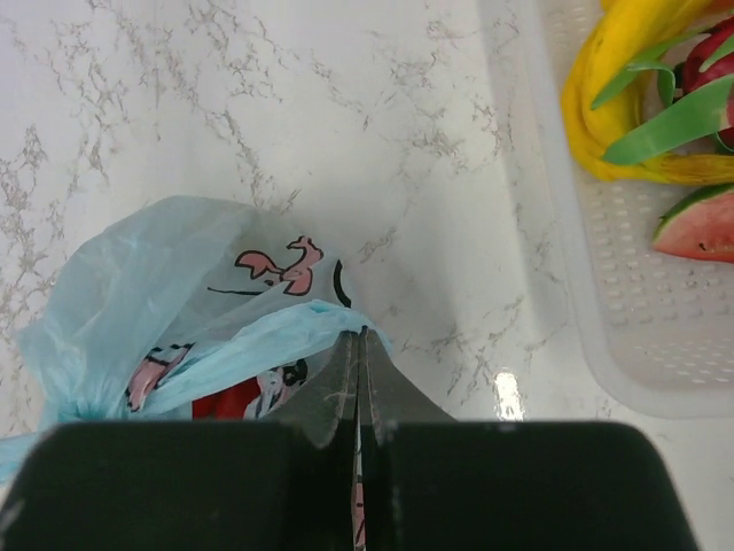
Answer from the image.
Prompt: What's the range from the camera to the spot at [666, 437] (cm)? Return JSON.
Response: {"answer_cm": 29.7}

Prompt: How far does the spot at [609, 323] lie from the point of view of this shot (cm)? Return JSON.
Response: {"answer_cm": 31.2}

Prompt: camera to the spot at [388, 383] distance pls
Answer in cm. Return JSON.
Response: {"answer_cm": 9.6}

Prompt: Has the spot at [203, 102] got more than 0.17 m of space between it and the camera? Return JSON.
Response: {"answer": true}

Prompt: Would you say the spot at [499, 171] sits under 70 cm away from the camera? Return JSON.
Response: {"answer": true}

